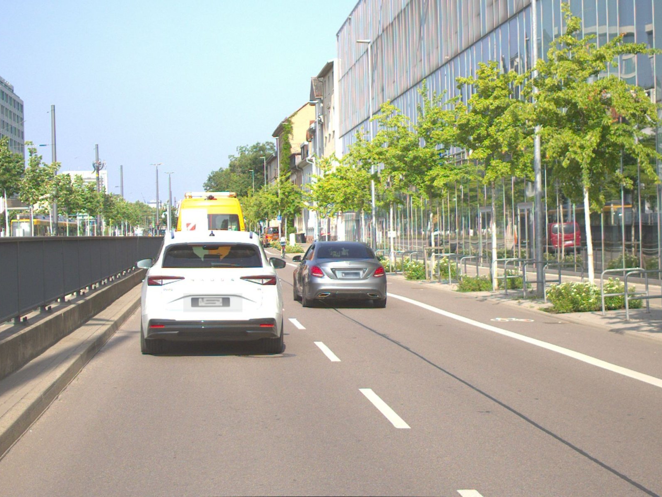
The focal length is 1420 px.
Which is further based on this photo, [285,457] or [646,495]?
[285,457]

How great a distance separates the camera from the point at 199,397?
14513 millimetres

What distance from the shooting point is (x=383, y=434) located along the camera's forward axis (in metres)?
11.8

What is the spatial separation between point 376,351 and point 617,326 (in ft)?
22.5

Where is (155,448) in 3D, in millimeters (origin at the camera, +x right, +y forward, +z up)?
(-1367, 11021, -1546)

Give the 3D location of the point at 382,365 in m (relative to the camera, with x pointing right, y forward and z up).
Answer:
(0.65, 18.12, -1.48)

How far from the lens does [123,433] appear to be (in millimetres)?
11895

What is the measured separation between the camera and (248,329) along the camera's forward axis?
55.9 ft

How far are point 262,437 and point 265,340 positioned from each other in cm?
552

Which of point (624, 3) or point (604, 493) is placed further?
point (624, 3)

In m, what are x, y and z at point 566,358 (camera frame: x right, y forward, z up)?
(3.20, 19.30, -1.48)

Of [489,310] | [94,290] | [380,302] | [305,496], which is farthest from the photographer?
[489,310]

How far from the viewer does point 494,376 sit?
16849 mm

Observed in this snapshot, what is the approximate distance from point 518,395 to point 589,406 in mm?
1077

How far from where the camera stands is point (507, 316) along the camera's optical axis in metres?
30.2

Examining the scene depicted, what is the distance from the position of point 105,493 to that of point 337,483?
1.55 m

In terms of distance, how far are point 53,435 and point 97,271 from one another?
13.6 meters

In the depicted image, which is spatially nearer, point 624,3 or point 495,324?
point 495,324

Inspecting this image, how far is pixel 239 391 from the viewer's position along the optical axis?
15.1m

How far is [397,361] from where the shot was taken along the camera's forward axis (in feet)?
60.8

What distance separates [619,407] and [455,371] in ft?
12.1

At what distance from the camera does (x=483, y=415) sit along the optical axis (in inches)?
518

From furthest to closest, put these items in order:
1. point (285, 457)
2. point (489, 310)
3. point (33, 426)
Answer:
point (489, 310), point (33, 426), point (285, 457)
